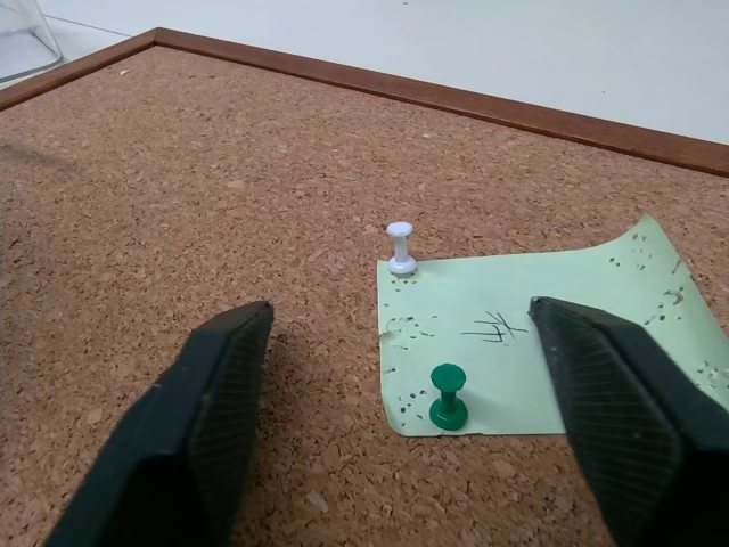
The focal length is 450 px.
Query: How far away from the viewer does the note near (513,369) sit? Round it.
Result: approximately 10 centimetres
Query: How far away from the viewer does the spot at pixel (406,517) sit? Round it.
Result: approximately 8 centimetres
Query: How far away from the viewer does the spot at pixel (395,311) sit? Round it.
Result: approximately 11 centimetres
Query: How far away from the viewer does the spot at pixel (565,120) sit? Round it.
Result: approximately 17 centimetres
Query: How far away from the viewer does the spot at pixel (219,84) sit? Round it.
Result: approximately 21 centimetres
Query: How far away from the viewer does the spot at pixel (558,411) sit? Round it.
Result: approximately 9 centimetres
